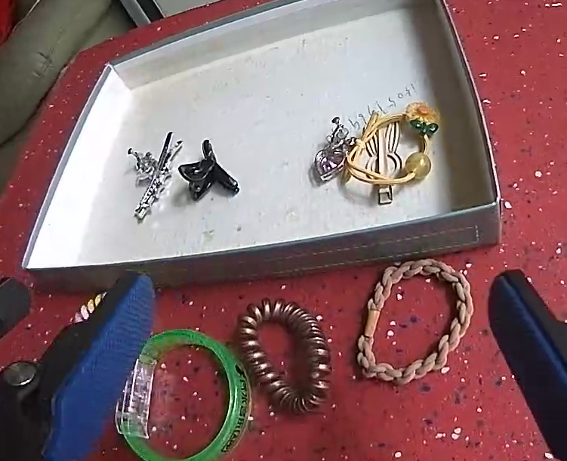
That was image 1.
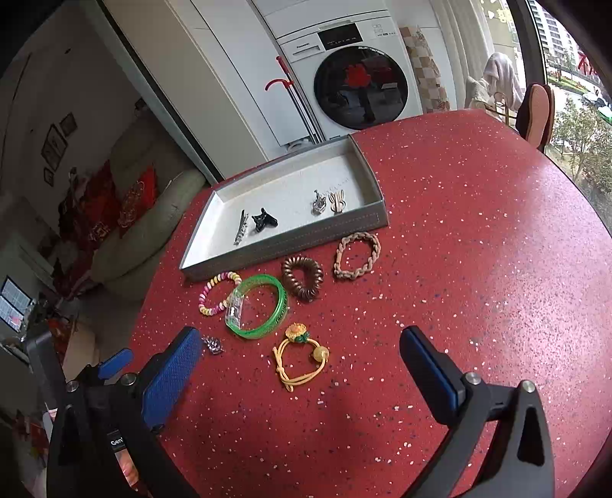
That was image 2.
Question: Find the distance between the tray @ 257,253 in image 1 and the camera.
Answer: Approximately 21.5 cm.

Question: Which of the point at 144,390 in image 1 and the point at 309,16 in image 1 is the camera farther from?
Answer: The point at 309,16 in image 1.

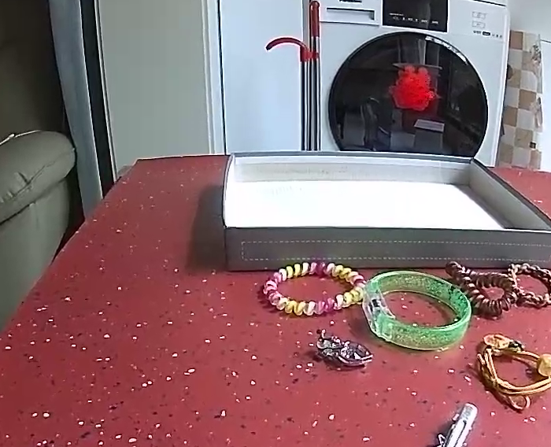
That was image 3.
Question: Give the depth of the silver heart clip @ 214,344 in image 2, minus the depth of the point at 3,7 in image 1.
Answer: -83.4 cm.

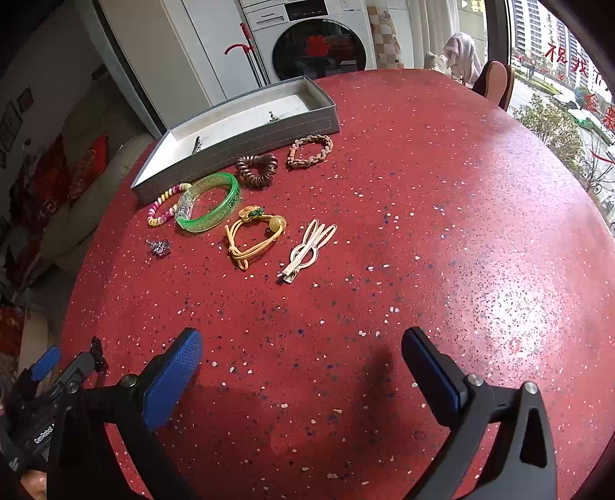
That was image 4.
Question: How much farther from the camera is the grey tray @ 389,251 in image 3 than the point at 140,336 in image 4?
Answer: 20.0 cm.

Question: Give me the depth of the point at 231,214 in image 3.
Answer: Approximately 46.9 cm.

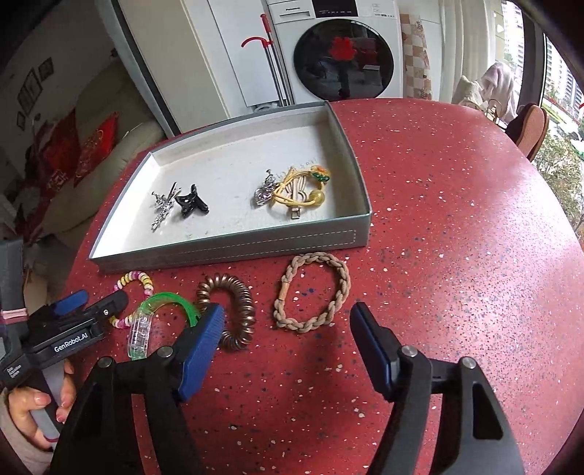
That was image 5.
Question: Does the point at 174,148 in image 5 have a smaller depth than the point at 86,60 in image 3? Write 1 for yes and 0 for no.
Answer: 1

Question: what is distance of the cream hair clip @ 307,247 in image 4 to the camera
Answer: Approximately 16.8 cm.

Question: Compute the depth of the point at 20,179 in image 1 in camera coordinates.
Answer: Approximately 42.3 cm.

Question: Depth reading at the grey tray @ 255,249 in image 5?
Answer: Approximately 16.3 cm.

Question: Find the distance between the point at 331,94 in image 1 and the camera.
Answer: Approximately 29.1 cm.

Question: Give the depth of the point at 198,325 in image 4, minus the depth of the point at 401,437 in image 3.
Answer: -5.9 cm.

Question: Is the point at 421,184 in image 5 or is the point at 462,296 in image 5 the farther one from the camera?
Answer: The point at 421,184 in image 5.

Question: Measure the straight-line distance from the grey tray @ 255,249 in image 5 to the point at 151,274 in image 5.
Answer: Approximately 11.9 cm.

